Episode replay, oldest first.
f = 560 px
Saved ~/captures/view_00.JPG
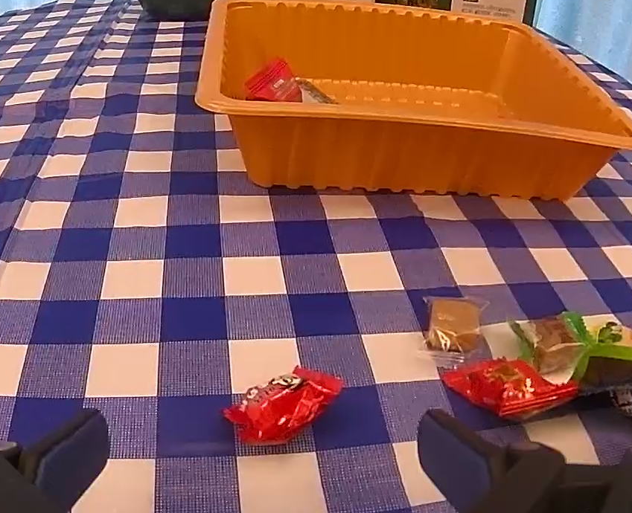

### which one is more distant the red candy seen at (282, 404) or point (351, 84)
That would be point (351, 84).

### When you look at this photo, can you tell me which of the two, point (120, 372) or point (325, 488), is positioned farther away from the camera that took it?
Point (120, 372), I'd say.

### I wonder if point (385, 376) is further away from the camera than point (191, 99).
no

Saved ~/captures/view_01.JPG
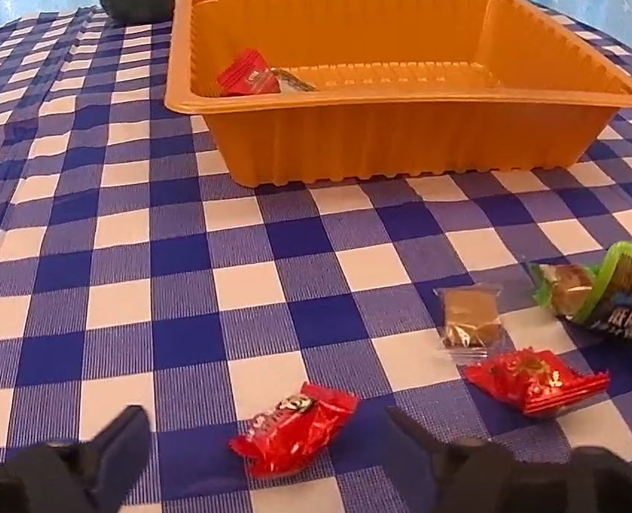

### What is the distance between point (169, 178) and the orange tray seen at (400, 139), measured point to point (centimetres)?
Straight line: 13.0 centimetres.

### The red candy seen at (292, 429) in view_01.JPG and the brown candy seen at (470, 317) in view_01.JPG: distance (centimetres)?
Around 8.7 centimetres.

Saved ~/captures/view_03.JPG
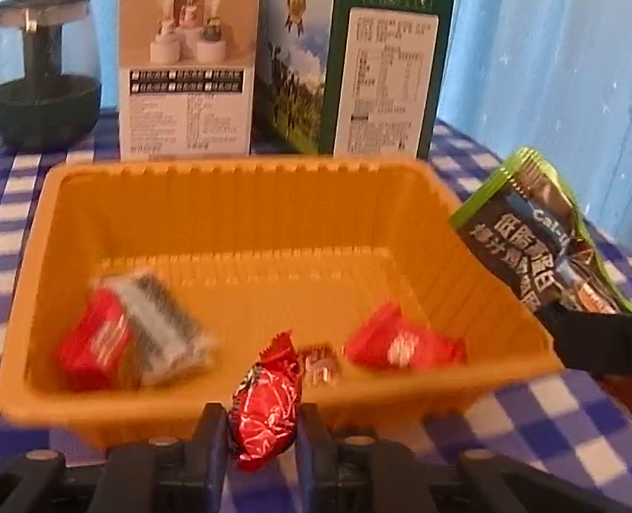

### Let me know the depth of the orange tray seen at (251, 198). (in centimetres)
Roughly 38.4 centimetres from the viewpoint.

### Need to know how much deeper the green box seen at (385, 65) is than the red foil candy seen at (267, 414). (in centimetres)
About 34.1 centimetres.

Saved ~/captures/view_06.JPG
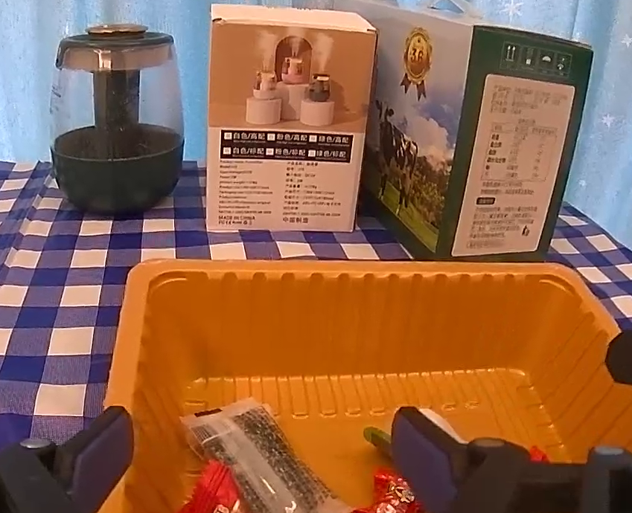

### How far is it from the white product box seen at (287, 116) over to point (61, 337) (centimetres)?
The distance is about 24.9 centimetres.

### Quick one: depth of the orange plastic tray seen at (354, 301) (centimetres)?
31.2 centimetres or so.

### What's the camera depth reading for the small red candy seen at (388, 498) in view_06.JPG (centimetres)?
Approximately 23.7 centimetres.

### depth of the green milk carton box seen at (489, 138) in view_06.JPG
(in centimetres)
40.6 centimetres from the camera.

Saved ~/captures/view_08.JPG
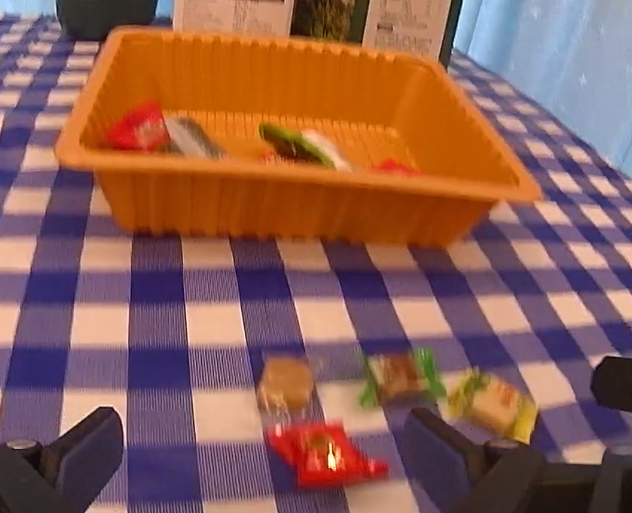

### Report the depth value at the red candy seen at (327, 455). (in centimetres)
Looks like 19.6 centimetres.

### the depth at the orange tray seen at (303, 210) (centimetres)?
I'd estimate 31.3 centimetres.

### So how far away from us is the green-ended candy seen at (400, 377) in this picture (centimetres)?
Approximately 24.5 centimetres.

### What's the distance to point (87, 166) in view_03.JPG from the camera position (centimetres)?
It's roughly 34.9 centimetres from the lens.

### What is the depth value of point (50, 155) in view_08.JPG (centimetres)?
Close to 36.3 centimetres.

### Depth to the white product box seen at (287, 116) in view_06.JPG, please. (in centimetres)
Around 44.6 centimetres.

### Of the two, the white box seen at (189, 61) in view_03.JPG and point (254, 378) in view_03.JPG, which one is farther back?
The white box seen at (189, 61) in view_03.JPG.

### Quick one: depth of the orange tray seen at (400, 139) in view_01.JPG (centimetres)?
Its depth is about 28.3 centimetres.

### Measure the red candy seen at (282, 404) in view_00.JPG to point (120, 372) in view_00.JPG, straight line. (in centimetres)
Roughly 7.0 centimetres.

